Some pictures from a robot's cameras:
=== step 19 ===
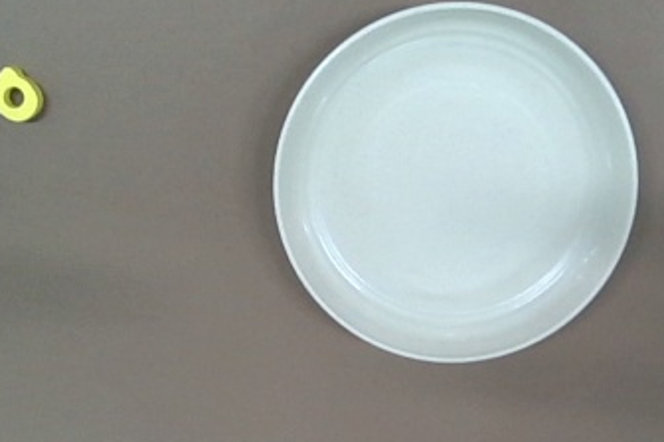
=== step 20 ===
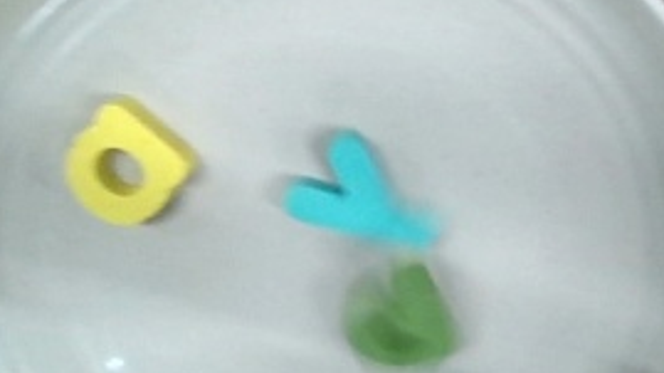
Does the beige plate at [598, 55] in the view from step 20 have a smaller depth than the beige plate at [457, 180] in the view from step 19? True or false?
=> True
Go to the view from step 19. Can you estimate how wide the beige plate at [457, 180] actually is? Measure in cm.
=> 19.7 centimeters
